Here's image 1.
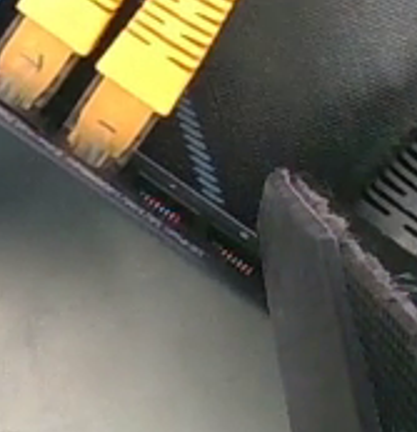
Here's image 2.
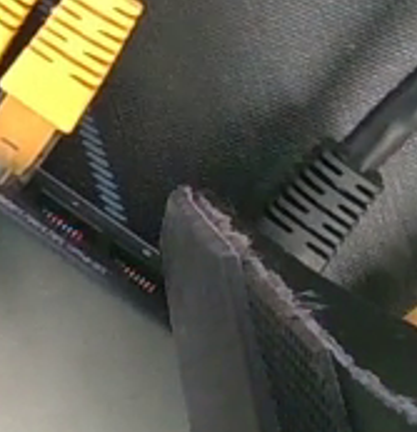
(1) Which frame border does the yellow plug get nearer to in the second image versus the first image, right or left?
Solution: left
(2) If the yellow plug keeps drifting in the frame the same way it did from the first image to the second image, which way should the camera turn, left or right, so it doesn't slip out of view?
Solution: left
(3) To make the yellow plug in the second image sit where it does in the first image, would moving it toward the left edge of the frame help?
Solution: no
